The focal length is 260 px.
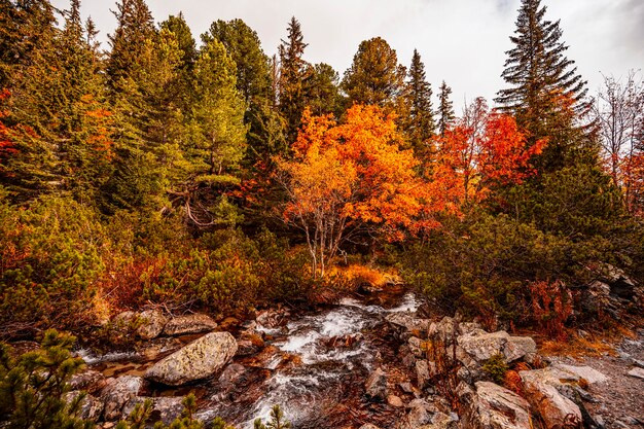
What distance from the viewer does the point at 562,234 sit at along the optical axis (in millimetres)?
7266

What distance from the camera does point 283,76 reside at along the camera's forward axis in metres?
25.3

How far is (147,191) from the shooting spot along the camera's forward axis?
45.5 feet

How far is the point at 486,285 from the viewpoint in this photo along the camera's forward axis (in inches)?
290

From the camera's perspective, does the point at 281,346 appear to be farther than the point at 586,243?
Yes

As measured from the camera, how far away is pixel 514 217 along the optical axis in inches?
368

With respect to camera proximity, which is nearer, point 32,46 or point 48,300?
point 48,300

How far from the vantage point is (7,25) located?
19.0 m

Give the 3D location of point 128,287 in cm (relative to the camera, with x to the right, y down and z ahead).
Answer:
(-649, 244, 880)

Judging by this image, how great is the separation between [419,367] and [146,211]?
14.2 m

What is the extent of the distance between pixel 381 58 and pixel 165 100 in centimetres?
1647

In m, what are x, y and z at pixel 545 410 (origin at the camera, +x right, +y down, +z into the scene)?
(3.19, 2.80, 3.75)

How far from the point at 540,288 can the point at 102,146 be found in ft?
64.9

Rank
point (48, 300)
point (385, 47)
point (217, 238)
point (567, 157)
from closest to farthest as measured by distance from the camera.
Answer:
1. point (48, 300)
2. point (567, 157)
3. point (217, 238)
4. point (385, 47)

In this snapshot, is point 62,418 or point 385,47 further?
point 385,47

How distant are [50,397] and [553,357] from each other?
8.02m

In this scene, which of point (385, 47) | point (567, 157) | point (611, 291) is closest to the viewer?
point (611, 291)

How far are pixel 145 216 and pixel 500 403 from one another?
15446 millimetres

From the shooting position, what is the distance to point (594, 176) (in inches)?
327

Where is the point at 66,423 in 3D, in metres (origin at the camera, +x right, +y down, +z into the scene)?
(-2.01, 1.64, 2.07)

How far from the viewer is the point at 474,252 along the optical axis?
780 cm

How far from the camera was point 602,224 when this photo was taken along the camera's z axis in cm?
728

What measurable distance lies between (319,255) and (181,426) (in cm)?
1465
